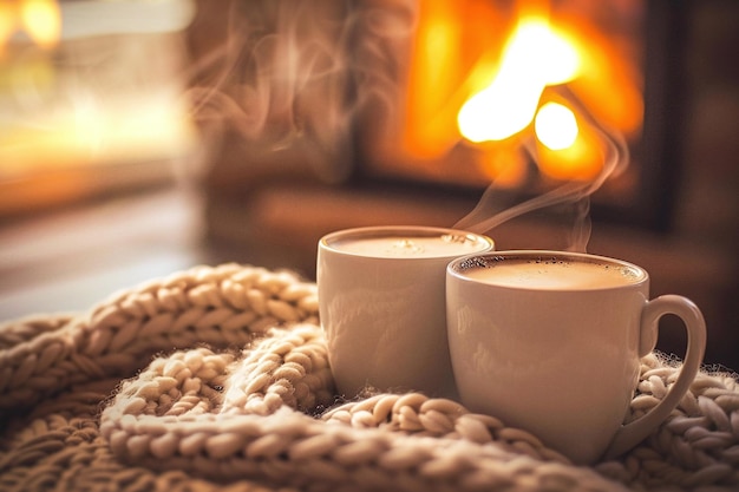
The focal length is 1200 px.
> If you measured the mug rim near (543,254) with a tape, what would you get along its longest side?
about 92 millimetres
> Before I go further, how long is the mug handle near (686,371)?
about 76 millimetres
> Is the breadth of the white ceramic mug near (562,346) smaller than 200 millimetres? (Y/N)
Y
